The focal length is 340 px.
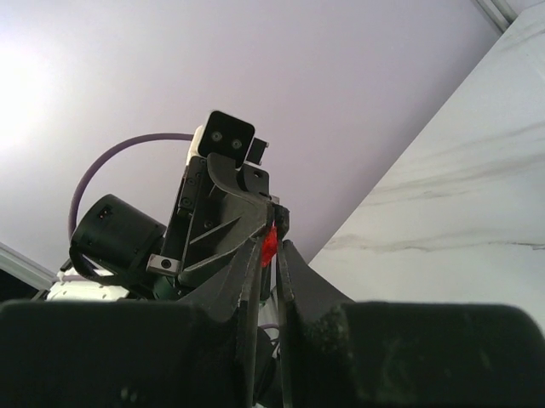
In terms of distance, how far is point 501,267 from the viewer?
1.160ft

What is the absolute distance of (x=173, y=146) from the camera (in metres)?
0.671

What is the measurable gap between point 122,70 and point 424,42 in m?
0.602

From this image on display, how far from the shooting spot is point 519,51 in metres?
0.576

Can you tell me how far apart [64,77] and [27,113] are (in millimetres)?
99

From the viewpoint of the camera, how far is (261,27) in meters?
0.635

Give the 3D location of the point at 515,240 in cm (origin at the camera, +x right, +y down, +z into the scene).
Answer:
(26.2, 3.7, 36.0)

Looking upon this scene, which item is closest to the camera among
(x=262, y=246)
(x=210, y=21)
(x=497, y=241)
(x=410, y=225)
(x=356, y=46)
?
(x=262, y=246)

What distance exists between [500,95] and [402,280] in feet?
1.162

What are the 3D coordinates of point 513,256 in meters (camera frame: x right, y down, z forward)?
(0.253, 0.053, 0.351)

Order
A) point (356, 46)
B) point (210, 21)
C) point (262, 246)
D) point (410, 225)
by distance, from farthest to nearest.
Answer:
1. point (356, 46)
2. point (210, 21)
3. point (410, 225)
4. point (262, 246)

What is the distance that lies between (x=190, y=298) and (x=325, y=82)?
0.669 metres

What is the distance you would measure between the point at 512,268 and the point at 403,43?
20.30 inches

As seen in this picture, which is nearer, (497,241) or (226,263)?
(226,263)

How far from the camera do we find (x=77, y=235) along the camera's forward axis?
26.3cm

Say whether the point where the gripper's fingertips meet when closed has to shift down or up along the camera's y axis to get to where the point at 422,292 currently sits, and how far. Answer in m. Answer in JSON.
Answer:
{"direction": "down", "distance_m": 0.092}

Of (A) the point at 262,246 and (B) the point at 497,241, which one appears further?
(B) the point at 497,241

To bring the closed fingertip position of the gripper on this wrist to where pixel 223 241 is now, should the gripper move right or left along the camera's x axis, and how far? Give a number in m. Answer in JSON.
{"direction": "left", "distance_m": 0.024}

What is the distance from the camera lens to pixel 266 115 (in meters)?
0.682

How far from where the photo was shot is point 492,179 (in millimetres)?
443

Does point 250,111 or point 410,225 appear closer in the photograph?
point 410,225

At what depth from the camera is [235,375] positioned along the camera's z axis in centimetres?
6.1

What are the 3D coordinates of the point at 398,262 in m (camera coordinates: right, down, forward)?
(0.183, 0.083, 0.493)

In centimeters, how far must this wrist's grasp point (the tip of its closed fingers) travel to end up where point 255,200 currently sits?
2.8

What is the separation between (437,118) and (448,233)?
31.9 centimetres

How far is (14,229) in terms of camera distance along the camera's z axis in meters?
0.685

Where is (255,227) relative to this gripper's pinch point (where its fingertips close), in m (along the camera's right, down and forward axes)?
(-0.003, -0.008, 0.006)
